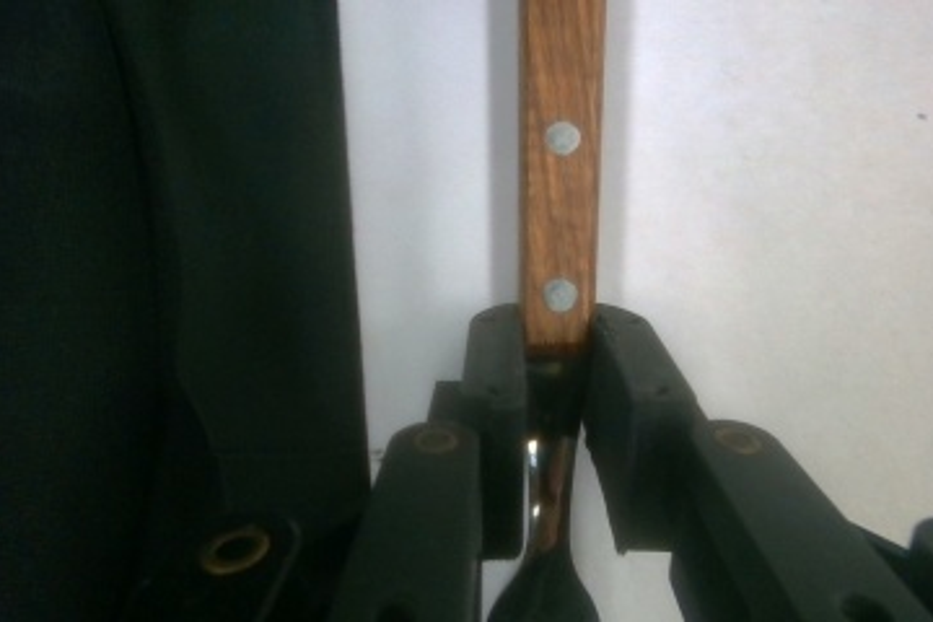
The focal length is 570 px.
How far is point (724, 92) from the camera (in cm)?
11.3
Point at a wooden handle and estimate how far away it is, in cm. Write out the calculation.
Pixel: (553, 167)
Endpoints: (522, 177), (597, 177)
Apparent size = 597 − 522 = 75 px
Actual size ≈ 1.2 cm
Depth = focal length × actual size ÷ apparent size = 570 × 1.2 ÷ 75 = 9.1 cm
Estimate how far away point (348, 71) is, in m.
0.11
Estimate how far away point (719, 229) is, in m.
0.11
